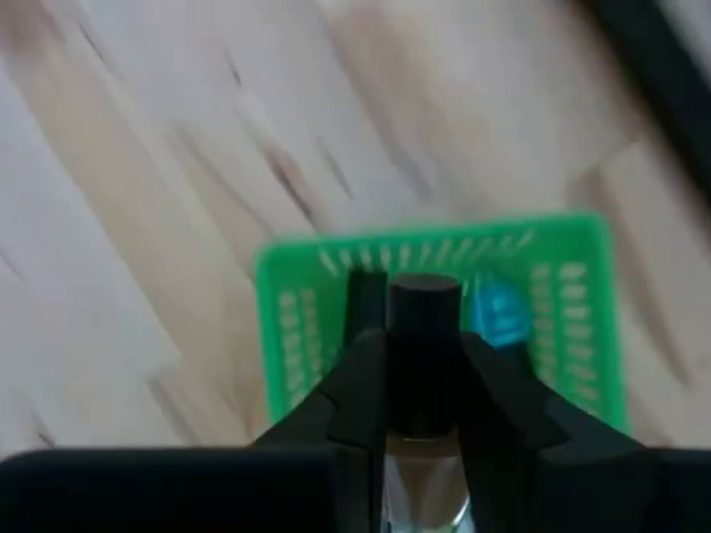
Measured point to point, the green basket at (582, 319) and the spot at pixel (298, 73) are 15.3 centimetres apart.
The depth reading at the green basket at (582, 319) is 15.9 centimetres.
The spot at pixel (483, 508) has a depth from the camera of 7.7 centimetres.
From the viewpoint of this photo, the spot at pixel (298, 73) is 21.0 centimetres away.
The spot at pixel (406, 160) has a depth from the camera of 20.7 centimetres.
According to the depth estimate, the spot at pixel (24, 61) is 22.0 centimetres from the camera.
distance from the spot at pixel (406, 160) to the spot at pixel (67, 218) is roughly 15.2 centimetres
